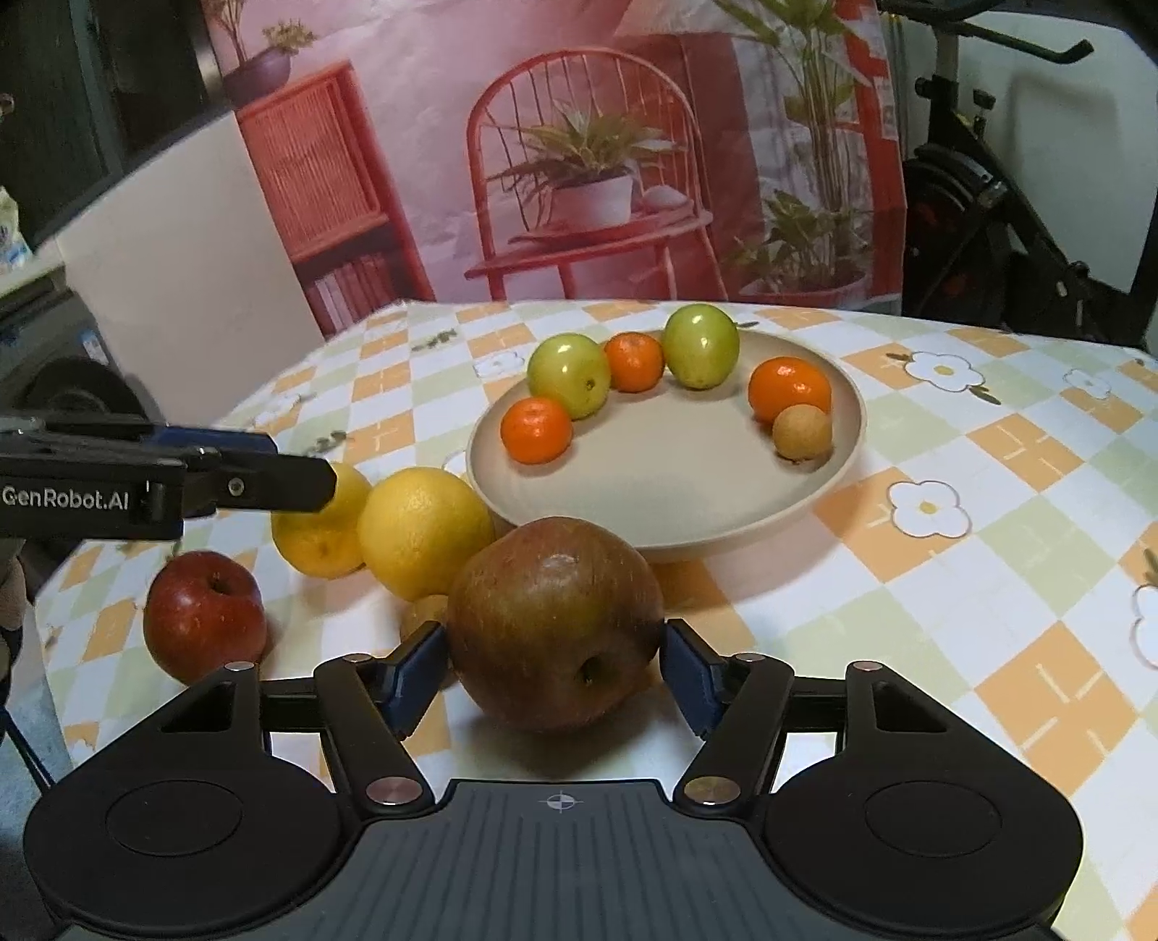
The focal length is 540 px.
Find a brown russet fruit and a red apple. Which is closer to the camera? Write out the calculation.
Brown russet fruit: at (558, 623), depth: about 11.9 cm
Red apple: at (203, 616), depth: about 18.9 cm
Compare the depths: 11.9 < 18.9
Answer: brown russet fruit
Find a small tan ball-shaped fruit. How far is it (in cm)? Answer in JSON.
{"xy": [802, 433], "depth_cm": 22.3}
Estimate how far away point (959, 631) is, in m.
0.150
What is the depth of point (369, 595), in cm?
24.3
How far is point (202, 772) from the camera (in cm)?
5.2
